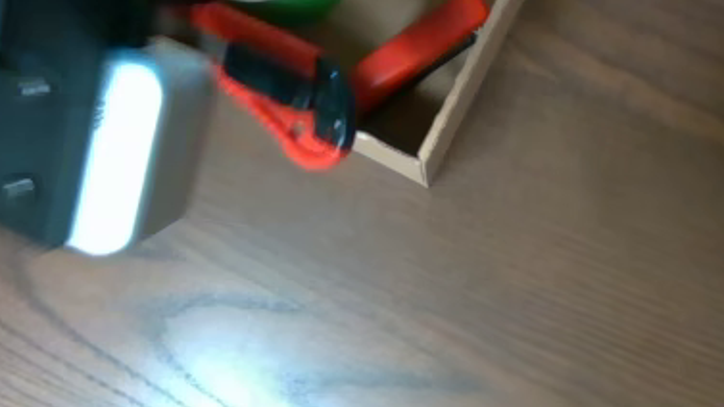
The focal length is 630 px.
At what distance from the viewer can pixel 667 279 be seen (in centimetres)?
34.3

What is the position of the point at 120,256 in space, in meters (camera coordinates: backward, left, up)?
(-0.384, 0.142, -0.032)

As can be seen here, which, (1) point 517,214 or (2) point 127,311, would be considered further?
(2) point 127,311

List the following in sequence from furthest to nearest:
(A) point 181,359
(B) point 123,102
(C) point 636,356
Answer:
(A) point 181,359
(C) point 636,356
(B) point 123,102

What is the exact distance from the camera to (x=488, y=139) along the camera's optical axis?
36.2 centimetres

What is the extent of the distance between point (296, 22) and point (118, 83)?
0.27 meters

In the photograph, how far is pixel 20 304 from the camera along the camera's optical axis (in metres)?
0.39

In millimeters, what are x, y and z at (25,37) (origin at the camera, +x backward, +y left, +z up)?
(-121, 60, 29)

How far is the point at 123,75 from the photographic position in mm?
117

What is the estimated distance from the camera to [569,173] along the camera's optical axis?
35.5cm

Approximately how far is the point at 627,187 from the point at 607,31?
9.1cm

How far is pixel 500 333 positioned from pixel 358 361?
85 millimetres

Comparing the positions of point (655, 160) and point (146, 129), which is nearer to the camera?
point (146, 129)

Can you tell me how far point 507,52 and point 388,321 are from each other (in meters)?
0.17

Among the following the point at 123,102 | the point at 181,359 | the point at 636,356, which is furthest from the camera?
the point at 181,359

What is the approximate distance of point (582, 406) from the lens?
343mm

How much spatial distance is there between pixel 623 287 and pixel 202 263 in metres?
0.25

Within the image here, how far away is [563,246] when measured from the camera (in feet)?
1.16

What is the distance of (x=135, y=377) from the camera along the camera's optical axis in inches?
14.86

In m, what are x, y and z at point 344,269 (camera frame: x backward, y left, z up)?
(-0.367, 0.009, -0.039)

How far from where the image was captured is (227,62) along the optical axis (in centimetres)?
21.8

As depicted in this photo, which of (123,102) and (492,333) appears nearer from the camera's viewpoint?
(123,102)

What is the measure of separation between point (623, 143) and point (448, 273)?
0.13 m
